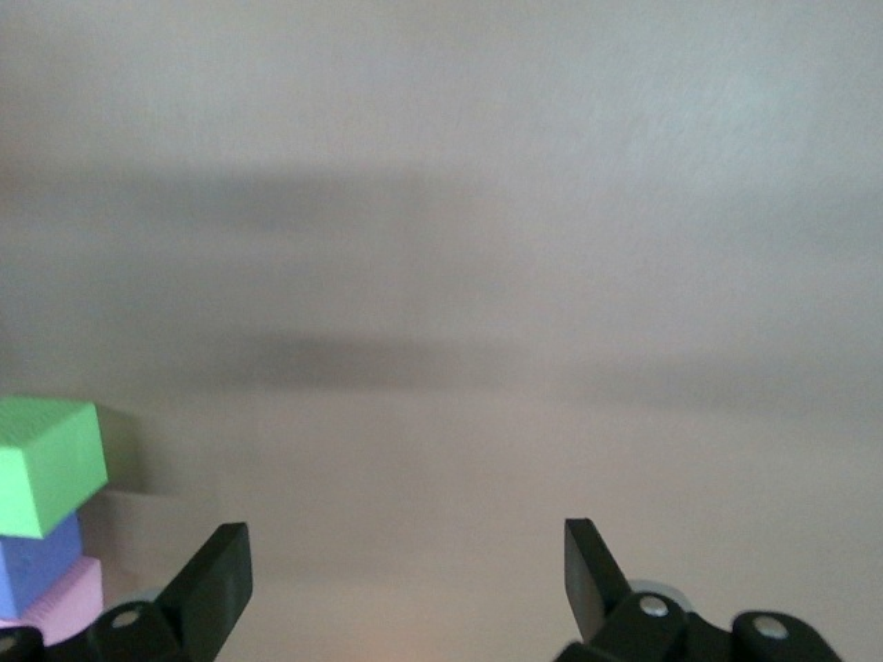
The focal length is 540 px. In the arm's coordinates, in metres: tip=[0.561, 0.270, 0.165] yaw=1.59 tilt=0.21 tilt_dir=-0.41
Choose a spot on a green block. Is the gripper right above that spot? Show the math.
Green block: at (53, 468)
Going straight down, the gripper lands at: (448, 348)
Error right in the image ≈ -0.240 m
Error up in the image ≈ -0.067 m
Image right, in the arm's axes = (cos(yaw), sin(yaw)) = (cos(1.59), sin(1.59)) = (-0.019, 1.000)
Image up, in the arm's axes = (-sin(yaw), cos(yaw)) = (-1.000, -0.019)
Move = error right × image right + error up × image up = -0.240 × (-0.019, 1.000) + (-0.067) × (-1.000, -0.019) = (0.072, -0.239) m
Goal = tip + move = (0.561, 0.270) + (0.072, -0.239) = (0.633, 0.031) m
Length of the move = √(0.072² + (-0.239)²) = 0.250 m
Lined up (within 0.02 m)? 0.250 ≥ 0.02, so no
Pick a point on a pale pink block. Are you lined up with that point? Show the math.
Pale pink block: at (69, 607)
Going straight down, the gripper lands at: (448, 348)
Error right in the image ≈ -0.271 m
Error up in the image ≈ -0.192 m
Image right, in the arm's axes = (cos(yaw), sin(yaw)) = (cos(1.59), sin(1.59)) = (-0.019, 1.000)
Image up, in the arm's axes = (-sin(yaw), cos(yaw)) = (-1.000, -0.019)
Move = error right × image right + error up × image up = -0.271 × (-0.019, 1.000) + (-0.192) × (-1.000, -0.019) = (0.197, -0.267) m
Goal = tip + move = (0.561, 0.270) + (0.197, -0.267) = (0.758, 0.003) m
Length of the move = √(0.197² + (-0.267)²) = 0.332 m
Lined up (within 0.02 m)? 0.332 ≥ 0.02, so no
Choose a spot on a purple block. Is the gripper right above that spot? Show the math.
Purple block: at (35, 564)
Going straight down, the gripper lands at: (448, 348)
Error right in the image ≈ -0.275 m
Error up in the image ≈ -0.145 m
Image right, in the arm's axes = (cos(yaw), sin(yaw)) = (cos(1.59), sin(1.59)) = (-0.019, 1.000)
Image up, in the arm's axes = (-sin(yaw), cos(yaw)) = (-1.000, -0.019)
Move = error right × image right + error up × image up = -0.275 × (-0.019, 1.000) + (-0.145) × (-1.000, -0.019) = (0.150, -0.272) m
Goal = tip + move = (0.561, 0.270) + (0.150, -0.272) = (0.711, -0.002) m
Length of the move = √(0.150² + (-0.272)²) = 0.311 m
Lined up (within 0.02 m)? 0.311 ≥ 0.02, so no
